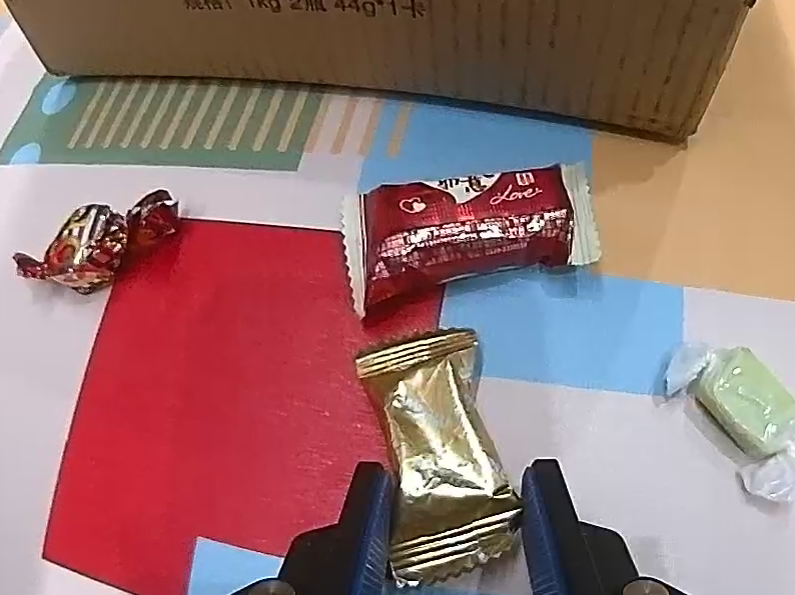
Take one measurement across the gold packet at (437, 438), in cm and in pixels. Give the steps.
Physical size ≈ 5.3 cm
Endpoints: (420, 335), (461, 572)
Apparent size = √((461 − 420)² + (572 − 335)²) = 241 px
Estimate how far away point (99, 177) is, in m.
0.18
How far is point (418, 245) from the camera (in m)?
0.14
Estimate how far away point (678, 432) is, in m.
0.14
